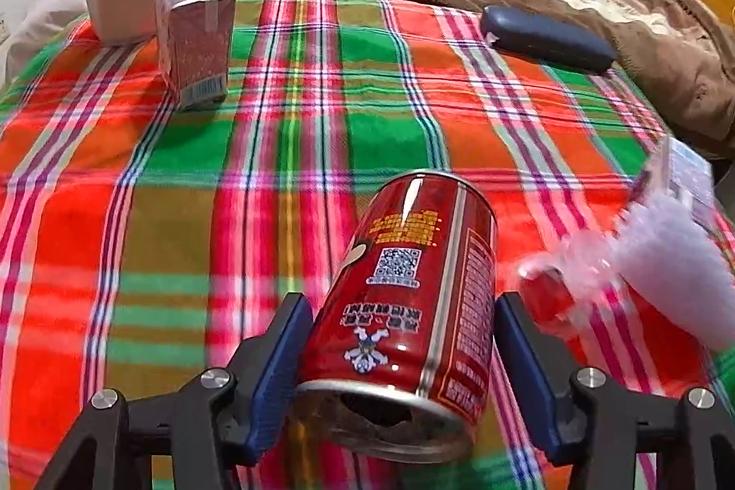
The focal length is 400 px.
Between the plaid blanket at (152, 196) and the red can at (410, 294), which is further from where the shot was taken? The plaid blanket.
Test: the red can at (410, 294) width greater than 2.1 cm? Yes.
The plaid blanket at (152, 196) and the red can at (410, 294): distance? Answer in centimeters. 13.7 cm.
